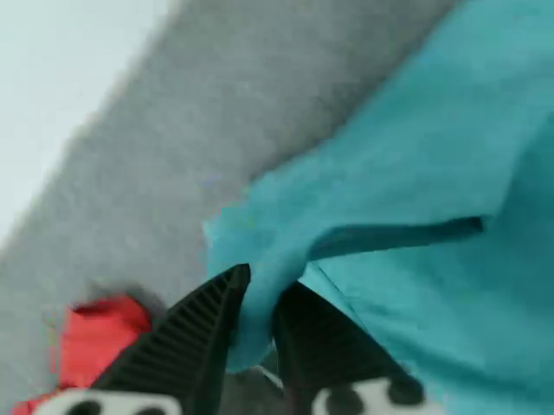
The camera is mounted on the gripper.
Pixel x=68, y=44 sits 0.283 meters from the camera.
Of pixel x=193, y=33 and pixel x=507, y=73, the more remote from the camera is pixel x=193, y=33.
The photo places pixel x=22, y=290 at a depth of 0.363 meters.
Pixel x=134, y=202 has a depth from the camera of 0.311 meters.
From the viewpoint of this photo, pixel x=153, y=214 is 0.302 meters away.
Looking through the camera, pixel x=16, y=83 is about 0.281 meters away.
